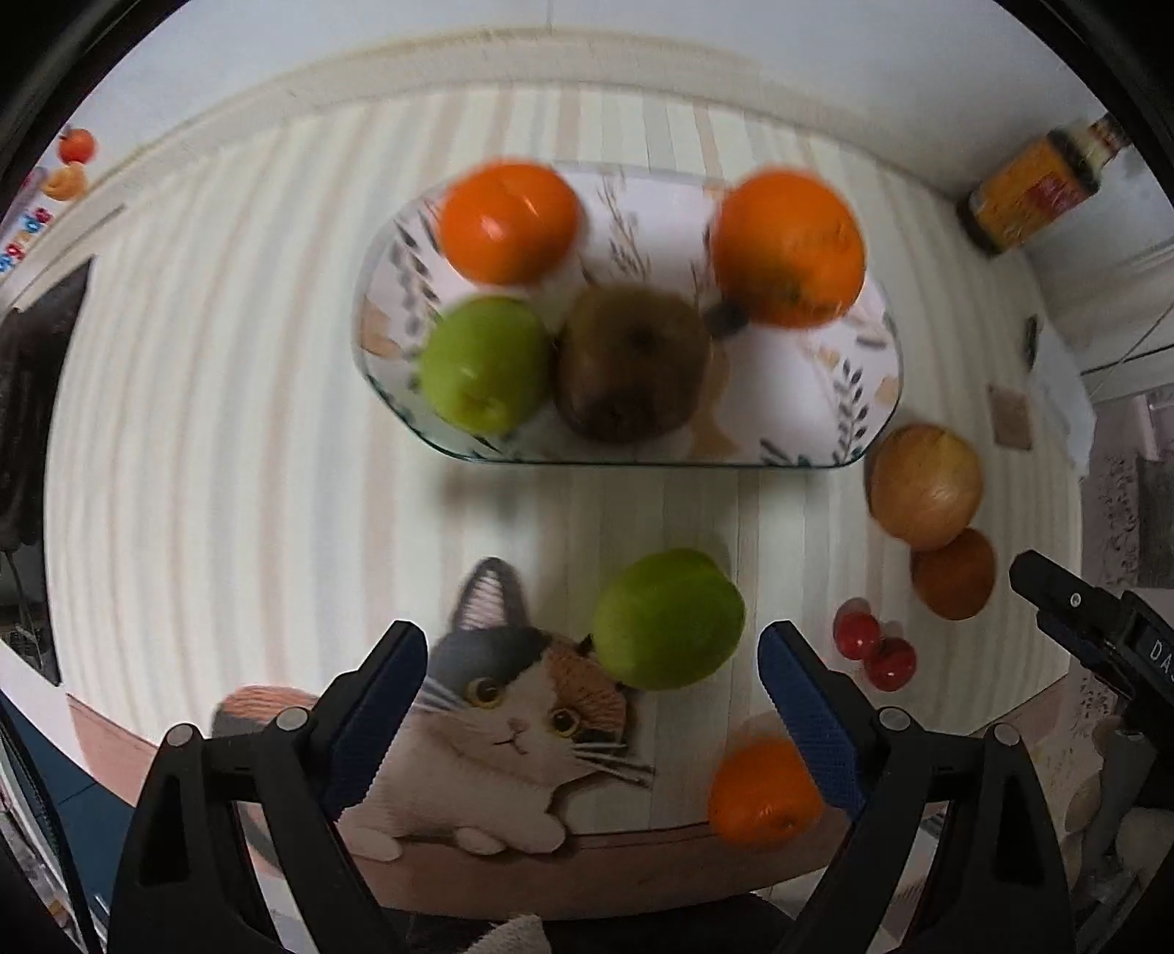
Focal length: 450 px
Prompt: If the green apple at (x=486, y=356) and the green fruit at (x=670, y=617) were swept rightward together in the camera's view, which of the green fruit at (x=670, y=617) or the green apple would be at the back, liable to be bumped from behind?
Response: the green apple

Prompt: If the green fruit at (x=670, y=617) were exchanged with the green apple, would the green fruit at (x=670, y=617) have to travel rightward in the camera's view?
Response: no

